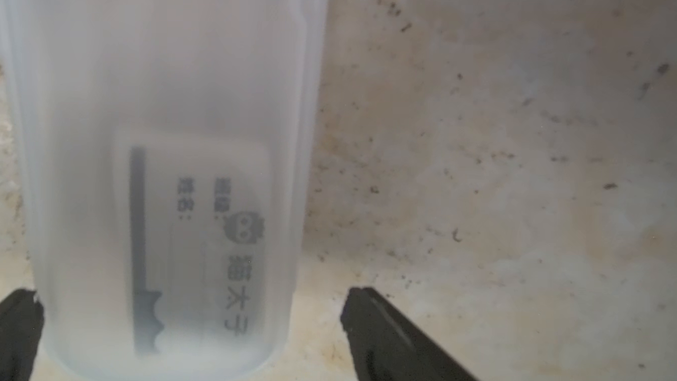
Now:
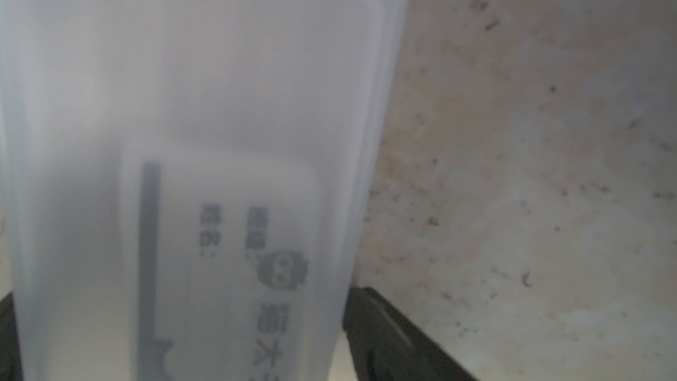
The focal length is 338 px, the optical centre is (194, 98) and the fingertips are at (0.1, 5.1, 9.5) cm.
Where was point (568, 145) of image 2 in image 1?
[477, 121]
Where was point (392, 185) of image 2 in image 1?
[338, 161]
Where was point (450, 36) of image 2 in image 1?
[373, 38]
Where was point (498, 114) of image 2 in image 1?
[418, 98]
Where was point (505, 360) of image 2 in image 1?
[446, 306]
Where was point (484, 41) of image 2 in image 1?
[401, 40]
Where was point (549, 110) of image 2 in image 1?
[459, 93]
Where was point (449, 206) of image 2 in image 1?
[386, 176]
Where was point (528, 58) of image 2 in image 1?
[438, 52]
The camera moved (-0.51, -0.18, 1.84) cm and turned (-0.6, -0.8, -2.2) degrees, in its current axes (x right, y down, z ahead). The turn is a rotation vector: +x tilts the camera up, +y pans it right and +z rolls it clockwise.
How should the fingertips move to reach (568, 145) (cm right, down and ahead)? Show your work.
Same point in image 1: (477, 121)
Lens distortion: small
Without the rotation = (477, 121) rotated by (0.6, 0.8, 2.2) degrees = (484, 129)
Parallax in x = 484 - 568 = -84 px
Pixels from centre = 484 - 194 = 290 px
Depth = (focal length × move right - pixels from centre × move ahead) / parallax = (338 × (-0.51) - 290 × 1.84) / (-84) = (-172.38 - 533.6) / (-84) = -705.98 / (-84) = 8.4 cm
Right of the camera ≈ 9.3 cm
Down from the camera ≈ 1.0 cm
Offset = (right, down, depth) - fingertips = (9.3, 1.0, 8.4) - (0.1, 5.1, 9.5) = (9.2, -4.1, -1.1) cm
If I closed now, would that point be between the fingertips? no
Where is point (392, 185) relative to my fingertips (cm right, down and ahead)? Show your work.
Same point in image 1: (338, 161)
Lens distortion: small
Without the rotation = (338, 161) rotated by (0.6, 0.8, 2.2) degrees = (341, 163)
Parallax in x = 341 - 392 = -51 px
Pixels from centre = 341 - 194 = 147 px
Depth = (focal length × move right - pixels from centre × move ahead) / parallax = (338 × (-0.51) - 147 × 1.84) / (-51) = (-172.38 - 270.48) / (-51) = -442.86 / (-51) = 8.7 cm
Right of the camera = (x - centre x) × depth / focal length = (392 - 194) × 8.7 / 338 = 5.1 cm
Down from the camera = (y - centre y) × depth / focal length = (185 - 98) × 8.7 / 338 = 2.2 cm
Offset = (right, down, depth) - fingertips = (5.1, 2.2, 8.7) - (0.1, 5.1, 9.5) = (5.0, -2.9, -0.8) cm
If I closed now, would that point be between the fingertips? no
